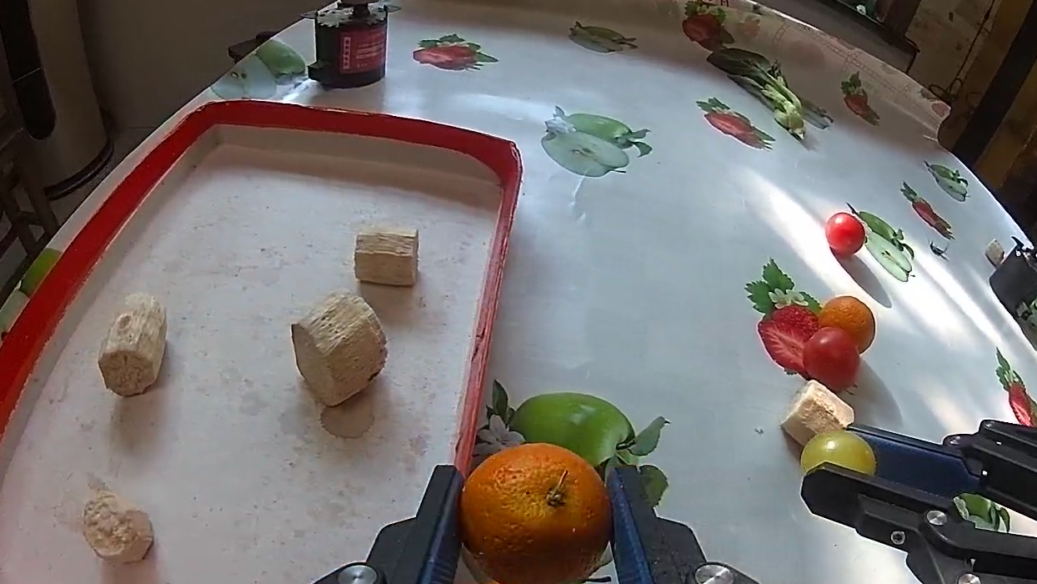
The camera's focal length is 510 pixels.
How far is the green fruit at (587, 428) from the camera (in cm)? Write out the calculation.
Actual size: about 4.5 cm
Edges: (521, 404), (624, 442)
Size in pixels = sqrt((624 - 521)^2 + (442 - 404)^2) = 110 px
Depth = focal length * actual size / size in pixels = 510 * 4.5 / 110 = 20.9 cm
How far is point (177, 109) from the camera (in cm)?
142.2
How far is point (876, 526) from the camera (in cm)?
12.5
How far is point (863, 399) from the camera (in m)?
0.248
